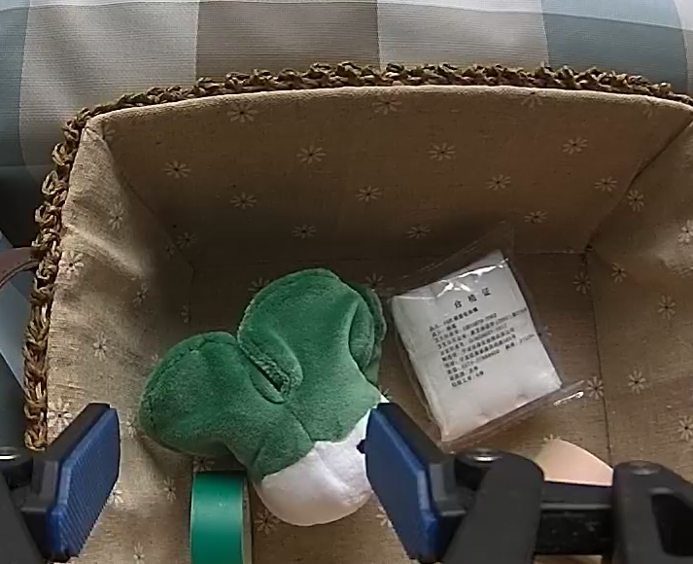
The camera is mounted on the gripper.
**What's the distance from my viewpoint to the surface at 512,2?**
Roughly 250 mm.

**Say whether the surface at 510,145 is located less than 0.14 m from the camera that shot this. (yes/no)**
no

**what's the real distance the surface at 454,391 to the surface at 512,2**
They're about 144 mm apart.

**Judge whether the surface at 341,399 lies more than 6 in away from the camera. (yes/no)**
yes

